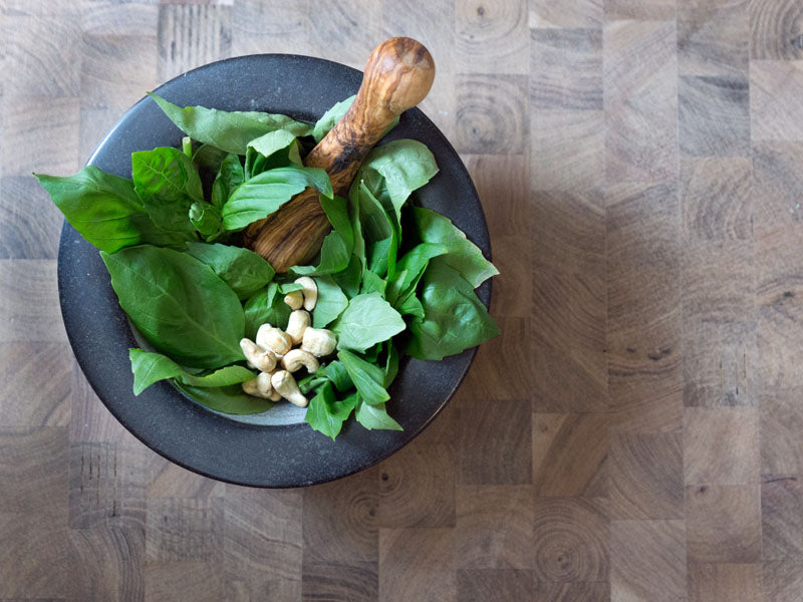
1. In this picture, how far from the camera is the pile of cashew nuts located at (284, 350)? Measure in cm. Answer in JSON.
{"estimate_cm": 61.4}
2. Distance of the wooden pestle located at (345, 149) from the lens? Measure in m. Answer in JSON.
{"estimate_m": 0.581}
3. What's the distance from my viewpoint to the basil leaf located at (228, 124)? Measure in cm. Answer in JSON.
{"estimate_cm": 58.7}
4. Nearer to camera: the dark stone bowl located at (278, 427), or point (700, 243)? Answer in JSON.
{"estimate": "dark stone bowl located at (278, 427)"}
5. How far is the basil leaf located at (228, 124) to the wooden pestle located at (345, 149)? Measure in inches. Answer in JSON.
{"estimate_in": 2.4}
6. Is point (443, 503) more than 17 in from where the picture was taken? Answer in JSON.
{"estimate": true}
